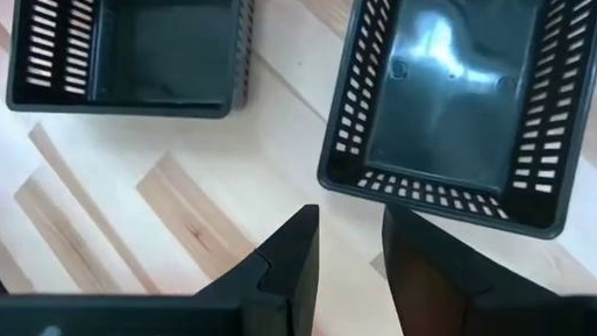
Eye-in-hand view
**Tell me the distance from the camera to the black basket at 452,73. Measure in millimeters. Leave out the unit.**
219

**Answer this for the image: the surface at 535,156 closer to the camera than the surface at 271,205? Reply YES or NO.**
YES

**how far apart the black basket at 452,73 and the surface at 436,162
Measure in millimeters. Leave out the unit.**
54

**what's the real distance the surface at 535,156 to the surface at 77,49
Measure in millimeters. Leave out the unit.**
301

